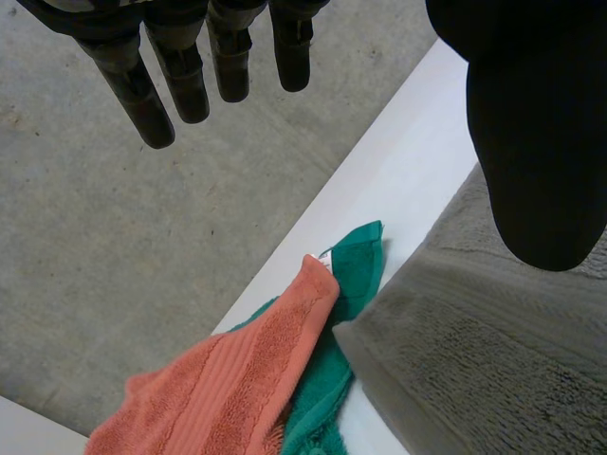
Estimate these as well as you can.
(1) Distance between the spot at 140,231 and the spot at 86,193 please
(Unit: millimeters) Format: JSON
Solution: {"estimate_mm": 91}
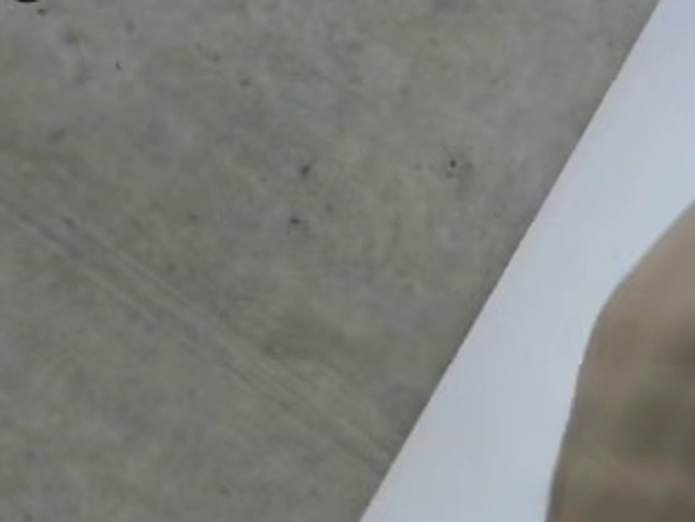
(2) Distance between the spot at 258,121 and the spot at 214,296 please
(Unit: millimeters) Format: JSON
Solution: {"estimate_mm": 132}
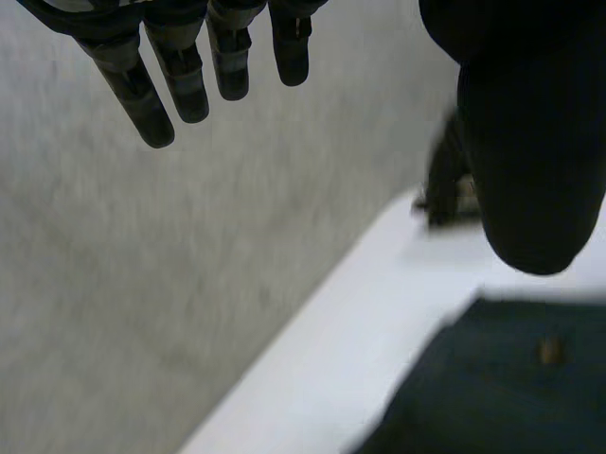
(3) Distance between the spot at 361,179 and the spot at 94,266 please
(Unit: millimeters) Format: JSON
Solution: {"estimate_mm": 594}
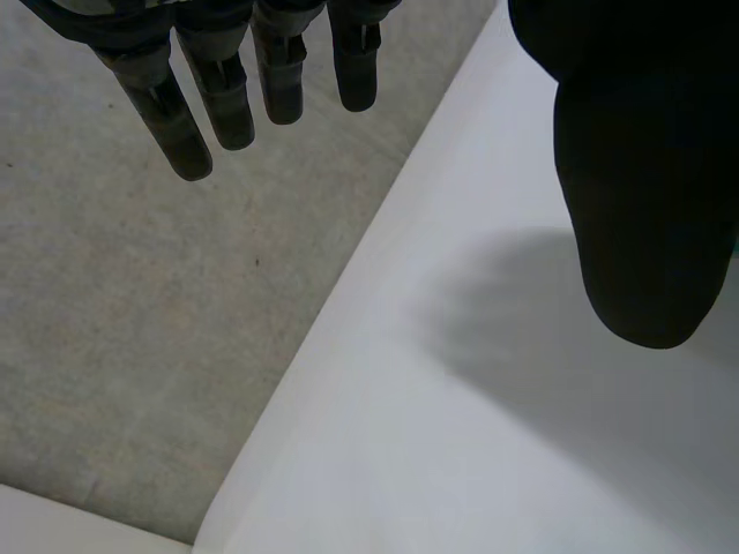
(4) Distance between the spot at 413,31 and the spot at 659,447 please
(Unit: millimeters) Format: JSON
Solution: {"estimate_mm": 575}
